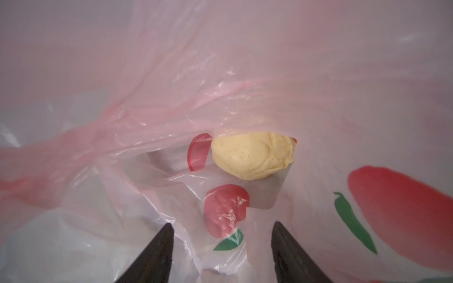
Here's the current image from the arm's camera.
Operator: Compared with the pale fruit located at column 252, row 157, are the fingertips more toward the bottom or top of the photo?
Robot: bottom
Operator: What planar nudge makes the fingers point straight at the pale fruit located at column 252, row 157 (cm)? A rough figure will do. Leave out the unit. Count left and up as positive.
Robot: -3, +0
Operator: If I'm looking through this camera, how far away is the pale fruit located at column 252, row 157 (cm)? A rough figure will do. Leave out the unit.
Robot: 16
